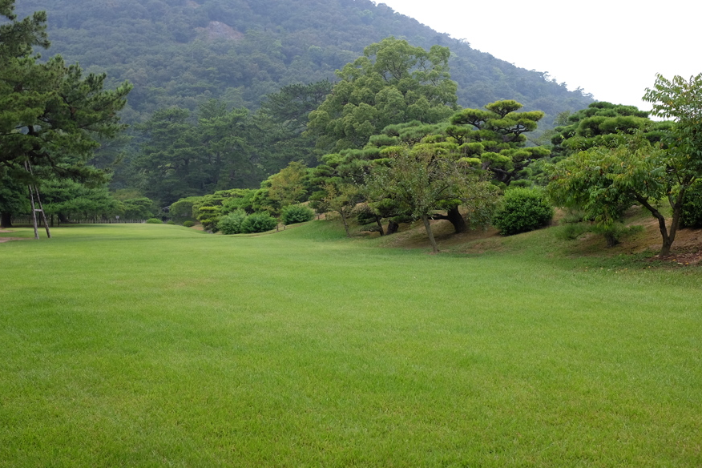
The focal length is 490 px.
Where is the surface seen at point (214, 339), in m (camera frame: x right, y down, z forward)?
(-1.76, 1.36, 6.17)

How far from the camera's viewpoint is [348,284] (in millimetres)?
10812

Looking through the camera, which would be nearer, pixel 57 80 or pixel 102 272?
pixel 102 272

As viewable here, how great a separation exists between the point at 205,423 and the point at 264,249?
54.8ft

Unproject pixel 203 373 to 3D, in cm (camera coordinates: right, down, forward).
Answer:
(-152, 144, 495)

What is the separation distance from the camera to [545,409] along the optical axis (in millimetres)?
4212

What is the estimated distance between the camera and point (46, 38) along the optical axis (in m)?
23.7

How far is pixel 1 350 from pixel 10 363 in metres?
0.58

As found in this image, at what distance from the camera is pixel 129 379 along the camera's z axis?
4760 millimetres

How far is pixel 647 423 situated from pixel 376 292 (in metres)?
6.16

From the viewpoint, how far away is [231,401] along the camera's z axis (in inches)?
169

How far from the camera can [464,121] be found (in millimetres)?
26950

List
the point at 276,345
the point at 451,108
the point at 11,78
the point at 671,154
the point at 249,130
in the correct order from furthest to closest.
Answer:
the point at 249,130 → the point at 451,108 → the point at 11,78 → the point at 671,154 → the point at 276,345

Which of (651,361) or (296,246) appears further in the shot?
(296,246)

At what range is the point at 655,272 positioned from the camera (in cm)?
1140

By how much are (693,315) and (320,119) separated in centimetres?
3953

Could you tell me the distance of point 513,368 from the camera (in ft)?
17.1

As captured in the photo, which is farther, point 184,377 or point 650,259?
point 650,259

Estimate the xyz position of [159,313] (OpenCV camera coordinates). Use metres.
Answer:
(-3.01, 1.25, 7.50)

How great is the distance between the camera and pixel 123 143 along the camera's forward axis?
71813 millimetres

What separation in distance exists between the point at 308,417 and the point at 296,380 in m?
0.85

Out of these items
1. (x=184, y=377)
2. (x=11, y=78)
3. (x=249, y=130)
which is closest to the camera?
(x=184, y=377)

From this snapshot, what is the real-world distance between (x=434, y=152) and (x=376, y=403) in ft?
63.8
